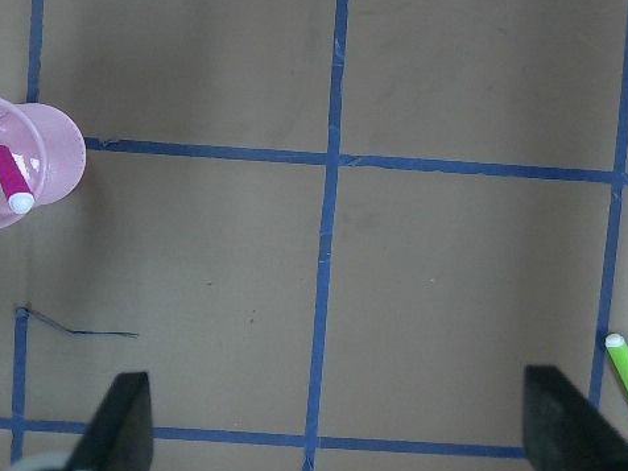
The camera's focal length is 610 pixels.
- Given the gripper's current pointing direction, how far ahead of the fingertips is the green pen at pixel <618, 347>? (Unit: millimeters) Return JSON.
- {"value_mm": 334}
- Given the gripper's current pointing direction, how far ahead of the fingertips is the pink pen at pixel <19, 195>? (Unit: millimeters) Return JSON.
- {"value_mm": 230}
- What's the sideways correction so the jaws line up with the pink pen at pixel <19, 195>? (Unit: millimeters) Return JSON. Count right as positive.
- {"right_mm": -183}
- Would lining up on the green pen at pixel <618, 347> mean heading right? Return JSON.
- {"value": true}
